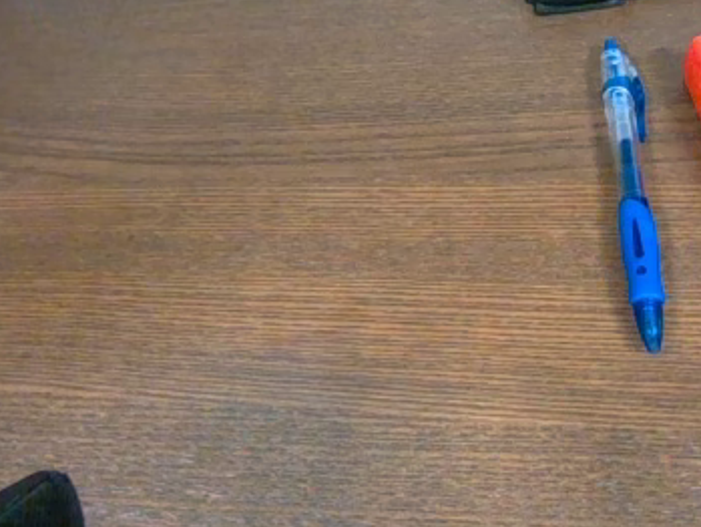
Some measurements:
Seen from the camera, the spot at (x=246, y=13) lies at a depth of 350mm.
The picture puts the spot at (x=25, y=304) at a depth of 272mm.
From the spot at (x=9, y=459) to the spot at (x=161, y=208) it is 111mm.
The range from the camera to the spot at (x=306, y=435) is 214mm.
distance from the spot at (x=254, y=208) to the spot at (x=169, y=467) is roughly 107mm
The spot at (x=254, y=208) appears at a camera distance of 273mm.
